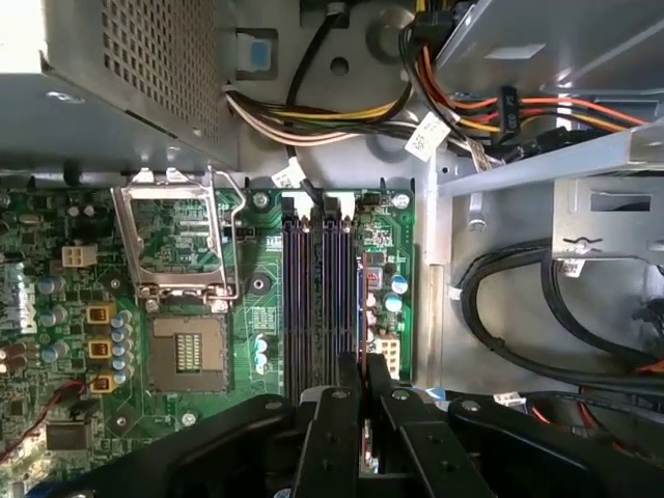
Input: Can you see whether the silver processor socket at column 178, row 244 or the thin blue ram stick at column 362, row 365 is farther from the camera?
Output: silver processor socket
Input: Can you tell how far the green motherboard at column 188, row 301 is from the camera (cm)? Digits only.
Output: 21.1
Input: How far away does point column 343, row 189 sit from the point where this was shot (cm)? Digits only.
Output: 21.0
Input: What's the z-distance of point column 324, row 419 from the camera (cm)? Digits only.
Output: 10.1
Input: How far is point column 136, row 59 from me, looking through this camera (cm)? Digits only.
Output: 9.9
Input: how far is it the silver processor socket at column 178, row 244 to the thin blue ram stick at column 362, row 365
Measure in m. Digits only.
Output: 0.116
